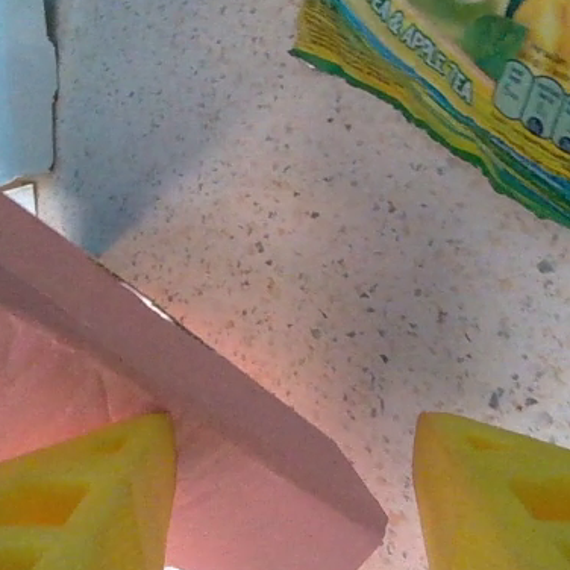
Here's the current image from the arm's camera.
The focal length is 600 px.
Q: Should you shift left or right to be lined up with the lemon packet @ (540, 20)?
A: right
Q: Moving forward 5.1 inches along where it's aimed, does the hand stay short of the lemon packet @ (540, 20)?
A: No.
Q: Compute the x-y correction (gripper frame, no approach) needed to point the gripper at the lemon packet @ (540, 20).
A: Right: 1.9 inches / up: 2.2 inches.
